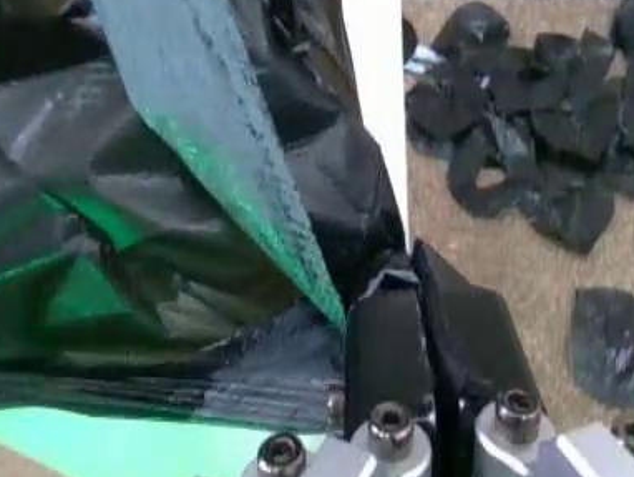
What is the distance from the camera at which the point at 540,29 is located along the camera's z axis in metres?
0.45

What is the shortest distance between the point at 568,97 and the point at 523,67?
0.04 meters

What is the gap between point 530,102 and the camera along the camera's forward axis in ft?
1.33

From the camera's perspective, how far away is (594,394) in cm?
30.7

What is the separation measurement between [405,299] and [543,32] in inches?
15.63

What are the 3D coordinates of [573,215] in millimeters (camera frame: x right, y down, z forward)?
(177, -12, 359)

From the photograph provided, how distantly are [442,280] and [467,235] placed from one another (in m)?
0.27

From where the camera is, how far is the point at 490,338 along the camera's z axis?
102mm

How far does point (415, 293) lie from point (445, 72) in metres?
0.36

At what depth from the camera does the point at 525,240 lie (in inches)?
14.36

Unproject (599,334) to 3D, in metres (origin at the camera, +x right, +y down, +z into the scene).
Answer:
(0.176, 0.045, 0.319)

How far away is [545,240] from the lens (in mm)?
361

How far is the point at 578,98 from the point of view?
399 mm

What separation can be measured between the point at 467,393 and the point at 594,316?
279 millimetres

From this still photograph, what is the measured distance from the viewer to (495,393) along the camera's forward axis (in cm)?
9.0

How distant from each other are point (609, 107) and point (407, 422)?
1.240 ft

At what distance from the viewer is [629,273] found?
33.6cm

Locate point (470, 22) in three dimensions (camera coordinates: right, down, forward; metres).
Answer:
(0.134, -0.141, 0.467)
